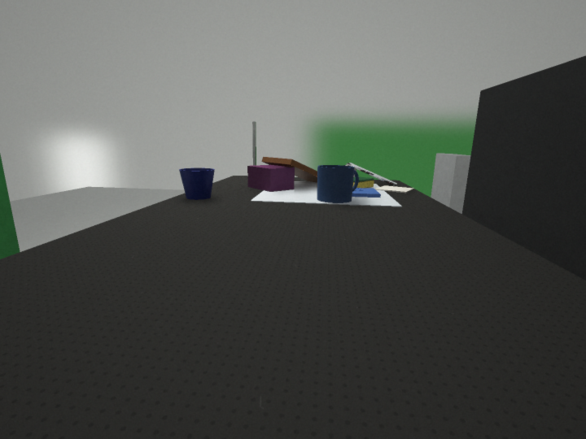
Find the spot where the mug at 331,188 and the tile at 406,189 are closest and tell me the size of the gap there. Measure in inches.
7.2 inches.
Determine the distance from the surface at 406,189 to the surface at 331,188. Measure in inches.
14.3 inches.
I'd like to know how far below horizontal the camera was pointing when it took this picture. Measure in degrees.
14 degrees.
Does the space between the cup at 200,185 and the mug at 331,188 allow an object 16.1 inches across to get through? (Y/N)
N.
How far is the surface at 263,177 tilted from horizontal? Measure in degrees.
90 degrees.
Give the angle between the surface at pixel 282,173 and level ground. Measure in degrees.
90 degrees.
